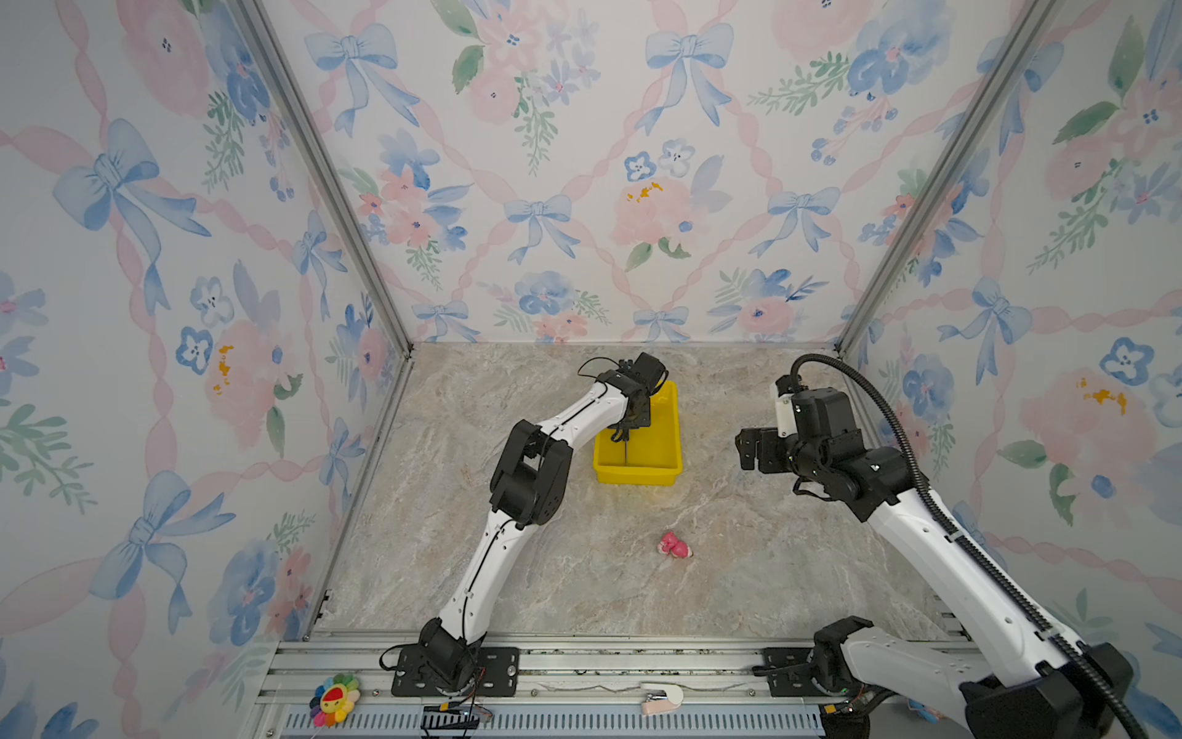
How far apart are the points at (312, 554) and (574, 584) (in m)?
0.501
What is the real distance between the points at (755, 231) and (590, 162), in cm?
38.9
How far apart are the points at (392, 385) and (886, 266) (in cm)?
123.4
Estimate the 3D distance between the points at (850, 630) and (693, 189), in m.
0.821
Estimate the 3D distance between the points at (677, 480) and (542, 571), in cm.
33.1
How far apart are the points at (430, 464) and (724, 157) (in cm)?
87.4
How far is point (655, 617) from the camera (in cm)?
81.3
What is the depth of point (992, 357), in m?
0.793
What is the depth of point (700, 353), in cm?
120.7
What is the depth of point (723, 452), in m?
1.021
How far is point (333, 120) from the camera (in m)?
0.833
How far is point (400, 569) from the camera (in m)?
0.863
